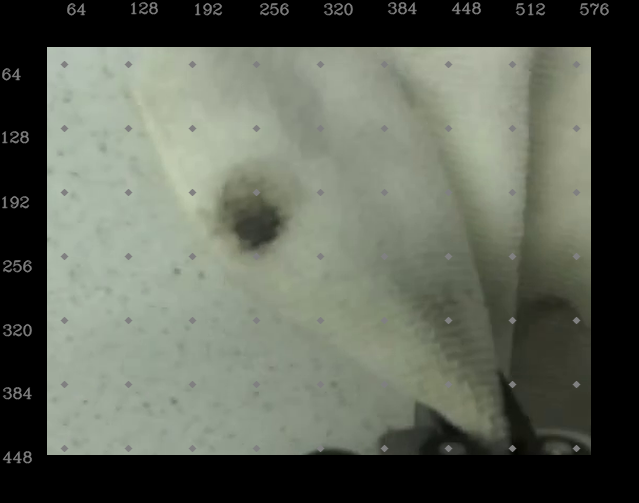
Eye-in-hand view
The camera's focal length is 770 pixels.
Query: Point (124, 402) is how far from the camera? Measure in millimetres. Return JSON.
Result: {"answer_mm": 222}
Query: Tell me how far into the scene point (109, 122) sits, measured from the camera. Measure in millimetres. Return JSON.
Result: {"answer_mm": 201}
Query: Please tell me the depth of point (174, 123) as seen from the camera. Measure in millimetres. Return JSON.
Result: {"answer_mm": 194}
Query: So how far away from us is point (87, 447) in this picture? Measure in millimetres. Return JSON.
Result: {"answer_mm": 227}
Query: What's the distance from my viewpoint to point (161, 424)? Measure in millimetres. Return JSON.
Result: {"answer_mm": 224}
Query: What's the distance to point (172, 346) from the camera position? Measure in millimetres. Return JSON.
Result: {"answer_mm": 217}
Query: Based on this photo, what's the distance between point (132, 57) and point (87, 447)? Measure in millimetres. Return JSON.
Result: {"answer_mm": 113}
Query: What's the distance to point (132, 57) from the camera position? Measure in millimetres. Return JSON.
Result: {"answer_mm": 196}
